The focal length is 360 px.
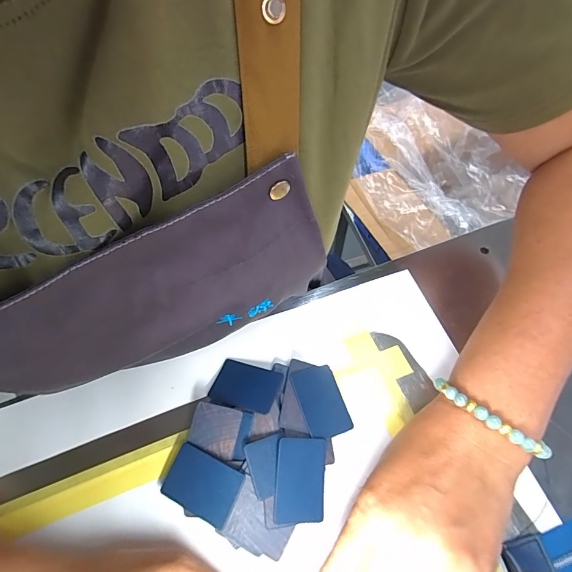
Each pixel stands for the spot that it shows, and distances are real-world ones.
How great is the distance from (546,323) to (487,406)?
5.8 cm

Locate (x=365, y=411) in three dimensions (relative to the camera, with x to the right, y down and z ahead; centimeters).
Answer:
(6.0, 9.5, 27.5)

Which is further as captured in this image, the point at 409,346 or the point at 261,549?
the point at 409,346

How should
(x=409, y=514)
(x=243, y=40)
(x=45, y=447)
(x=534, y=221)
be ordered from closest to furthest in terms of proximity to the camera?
(x=243, y=40) → (x=409, y=514) → (x=534, y=221) → (x=45, y=447)

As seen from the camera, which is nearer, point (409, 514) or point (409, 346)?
point (409, 514)

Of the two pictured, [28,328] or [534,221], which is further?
[534,221]

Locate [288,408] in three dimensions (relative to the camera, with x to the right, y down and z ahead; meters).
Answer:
(0.002, 0.090, 0.265)

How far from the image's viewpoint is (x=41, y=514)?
25.4 centimetres

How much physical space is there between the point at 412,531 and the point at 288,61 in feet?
0.768

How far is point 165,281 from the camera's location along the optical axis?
19.6cm

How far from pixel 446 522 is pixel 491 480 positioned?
0.038 meters

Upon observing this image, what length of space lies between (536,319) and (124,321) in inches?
9.18

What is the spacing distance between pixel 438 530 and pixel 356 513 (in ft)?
0.134

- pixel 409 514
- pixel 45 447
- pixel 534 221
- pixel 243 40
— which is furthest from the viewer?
pixel 45 447

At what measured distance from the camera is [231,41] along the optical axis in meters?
0.160

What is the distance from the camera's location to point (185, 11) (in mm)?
146

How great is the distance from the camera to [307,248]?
0.732 ft

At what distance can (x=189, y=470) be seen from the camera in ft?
0.813

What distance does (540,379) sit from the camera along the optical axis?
20.4 cm

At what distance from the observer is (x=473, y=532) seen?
0.588ft

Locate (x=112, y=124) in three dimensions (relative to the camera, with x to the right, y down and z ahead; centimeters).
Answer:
(-7.0, -6.5, 14.5)

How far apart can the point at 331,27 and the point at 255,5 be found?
1.50 inches

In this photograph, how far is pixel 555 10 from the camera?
0.178 m
